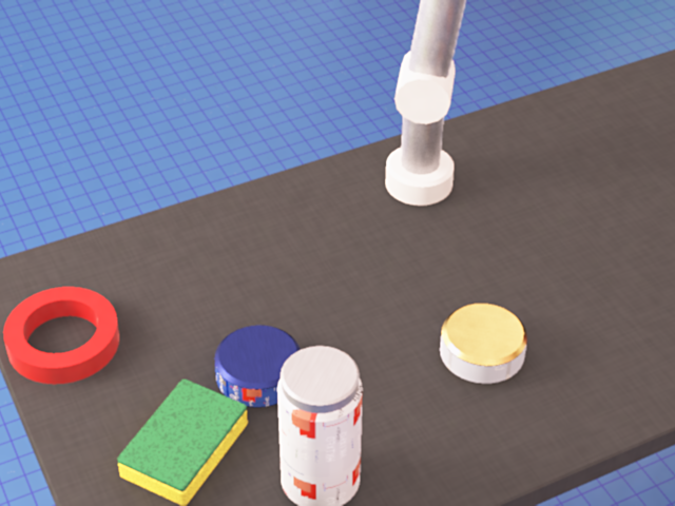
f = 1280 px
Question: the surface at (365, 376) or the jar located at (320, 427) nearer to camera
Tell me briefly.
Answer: the jar located at (320, 427)

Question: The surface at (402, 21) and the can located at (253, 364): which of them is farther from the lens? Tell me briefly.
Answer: The surface at (402, 21) is more distant.

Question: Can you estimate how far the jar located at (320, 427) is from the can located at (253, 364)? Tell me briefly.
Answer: ~0.19 m

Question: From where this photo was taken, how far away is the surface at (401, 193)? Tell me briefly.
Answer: About 1.46 m from the camera.

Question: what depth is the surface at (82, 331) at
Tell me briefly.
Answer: 1.32 m.

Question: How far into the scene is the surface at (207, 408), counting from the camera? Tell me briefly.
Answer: Around 1.21 m.

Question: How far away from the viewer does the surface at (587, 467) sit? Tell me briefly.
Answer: Depth: 1.20 m.

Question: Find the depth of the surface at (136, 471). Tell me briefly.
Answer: Its depth is about 1.17 m.

